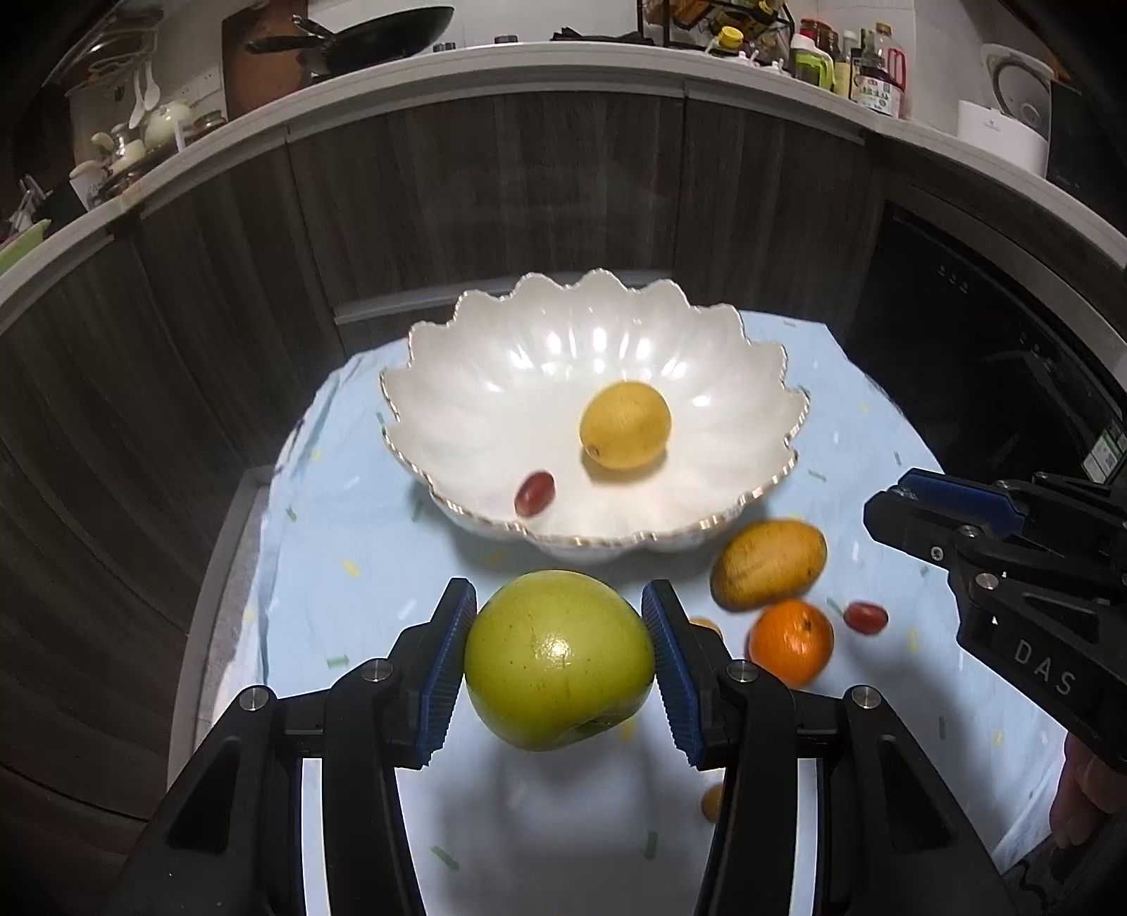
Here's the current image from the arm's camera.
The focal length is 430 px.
### Scanning the photo from top to bottom, do you reach the small orange at column 792, row 634 before the lemon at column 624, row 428?
no

### If a cover slid in from the right edge of the image, would the small orange at column 792, row 634 be hidden after or before the green apple?
before

### Would it be a mistake to describe the small orange at column 792, row 634 as being to the right of the green apple in this photo?
no

### If rows were numbered upward starting from the bottom edge, which of the green apple or the small red fruit at column 537, row 491 would be in a higher-numbered row?
the small red fruit

